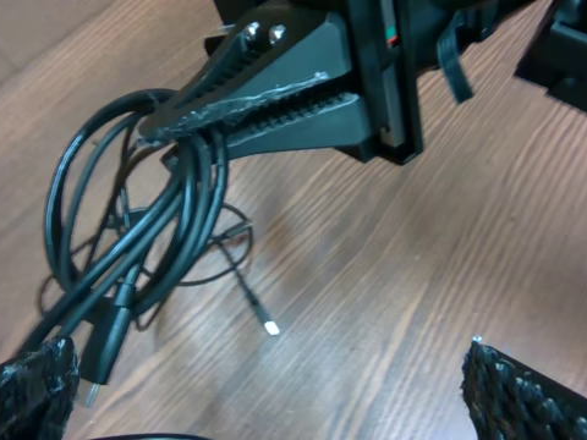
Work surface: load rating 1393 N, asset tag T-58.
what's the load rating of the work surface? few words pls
1393 N

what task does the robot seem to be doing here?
Handling a bundle of cables

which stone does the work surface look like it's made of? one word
Wood

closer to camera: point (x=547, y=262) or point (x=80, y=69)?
Point (x=547, y=262)

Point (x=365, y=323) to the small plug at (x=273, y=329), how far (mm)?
90 mm

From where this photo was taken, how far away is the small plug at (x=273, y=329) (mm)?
384 mm

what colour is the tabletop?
The tabletop is brown.

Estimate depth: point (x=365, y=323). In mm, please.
391 mm

